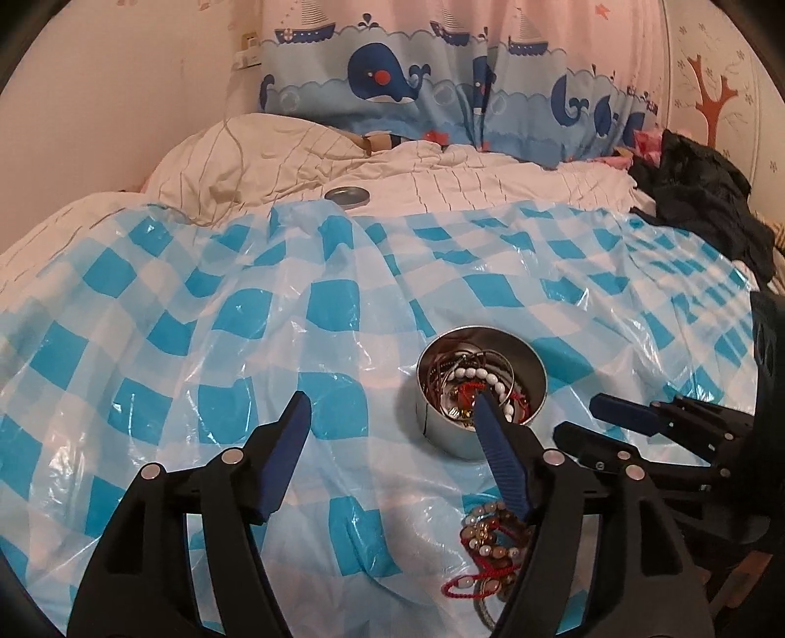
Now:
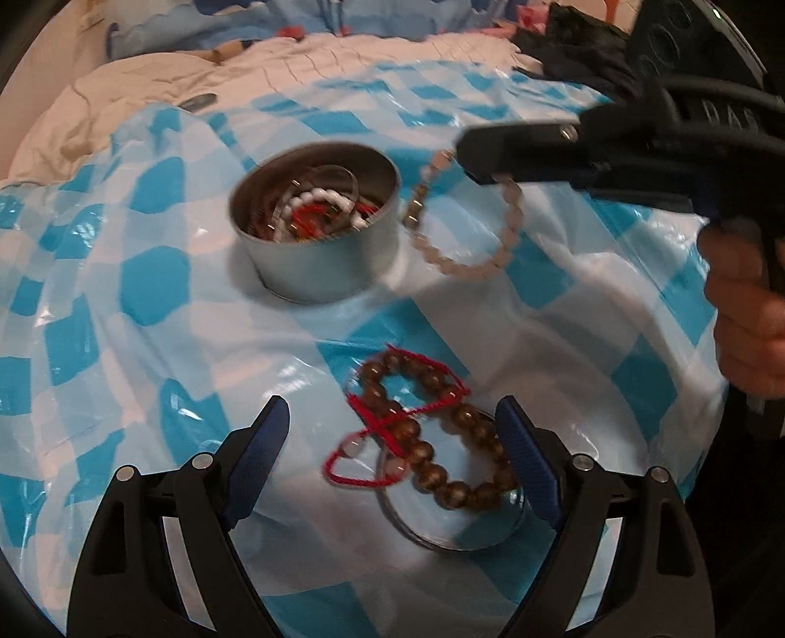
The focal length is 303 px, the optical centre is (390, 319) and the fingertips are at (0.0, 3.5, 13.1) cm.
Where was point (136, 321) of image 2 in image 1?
[315, 434]
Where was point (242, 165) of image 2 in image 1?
[411, 309]
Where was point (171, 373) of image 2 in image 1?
[346, 486]
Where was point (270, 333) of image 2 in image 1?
[429, 480]
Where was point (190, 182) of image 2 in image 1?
[363, 311]
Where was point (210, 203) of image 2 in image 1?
[380, 340]
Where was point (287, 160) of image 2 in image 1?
[460, 335]
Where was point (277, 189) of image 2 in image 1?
[447, 354]
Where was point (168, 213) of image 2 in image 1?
[342, 336]
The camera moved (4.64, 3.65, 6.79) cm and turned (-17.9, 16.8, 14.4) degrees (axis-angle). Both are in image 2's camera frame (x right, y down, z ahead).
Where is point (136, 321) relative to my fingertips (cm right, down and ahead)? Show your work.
Same point in image 1: (315, 434)
Lens distortion: too large to triangulate
Estimated depth ≈ 12.9 cm
Right of the camera ≈ -14.7 cm
Down from the camera ≈ 0.1 cm
Offset = (right, down, depth) - fingertips = (-14.7, 0.1, 12.9) - (0.0, 3.5, 13.1) = (-14.7, -3.4, -0.2) cm
Is that point where the fingertips would close? no
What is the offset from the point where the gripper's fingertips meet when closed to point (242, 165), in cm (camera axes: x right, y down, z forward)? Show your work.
Same point in image 1: (411, 309)
Lens distortion: too large to triangulate
Estimated depth ≈ 20.8 cm
Right of the camera ≈ -12.4 cm
Down from the camera ≈ -12.9 cm
Offset = (right, down, depth) - fingertips = (-12.4, -12.9, 20.8) - (0.0, 3.5, 13.1) = (-12.4, -16.4, 7.7) cm
Is that point where the fingertips would close? no
